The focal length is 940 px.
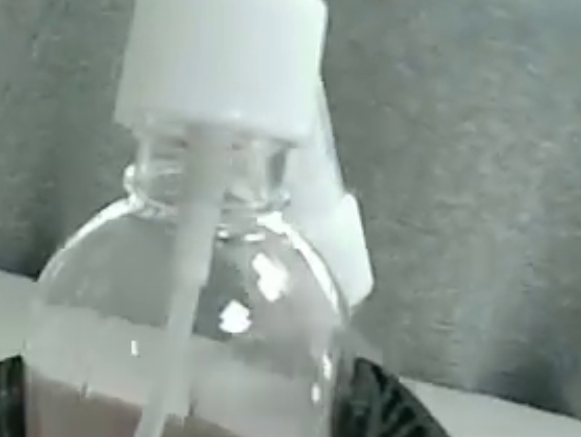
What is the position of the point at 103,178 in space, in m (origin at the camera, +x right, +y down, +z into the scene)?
(-0.093, -0.020, 0.464)

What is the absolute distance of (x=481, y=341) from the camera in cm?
45.8

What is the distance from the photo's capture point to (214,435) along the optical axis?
0.390ft

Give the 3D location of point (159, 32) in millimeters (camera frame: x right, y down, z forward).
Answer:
(-16, -22, 112)

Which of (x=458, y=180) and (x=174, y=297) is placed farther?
(x=458, y=180)

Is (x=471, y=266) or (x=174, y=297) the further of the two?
(x=471, y=266)

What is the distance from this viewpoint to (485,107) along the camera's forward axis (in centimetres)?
41.4

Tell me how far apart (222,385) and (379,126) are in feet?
1.034

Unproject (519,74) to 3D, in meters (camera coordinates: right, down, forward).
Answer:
(0.094, -0.060, 0.409)

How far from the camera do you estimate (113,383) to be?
11.6 centimetres

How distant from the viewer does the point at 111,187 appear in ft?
1.520

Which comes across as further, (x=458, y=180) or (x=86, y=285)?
(x=458, y=180)

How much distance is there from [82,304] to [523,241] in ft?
1.122

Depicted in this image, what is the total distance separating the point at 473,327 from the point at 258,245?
0.351 metres

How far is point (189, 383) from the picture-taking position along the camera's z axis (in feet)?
0.381

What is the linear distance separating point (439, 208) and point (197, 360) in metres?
0.326

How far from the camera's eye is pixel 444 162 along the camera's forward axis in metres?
0.424

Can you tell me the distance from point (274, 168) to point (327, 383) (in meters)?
0.029

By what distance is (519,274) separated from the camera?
442 millimetres

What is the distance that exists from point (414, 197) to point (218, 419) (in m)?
0.321

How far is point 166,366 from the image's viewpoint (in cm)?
11.5
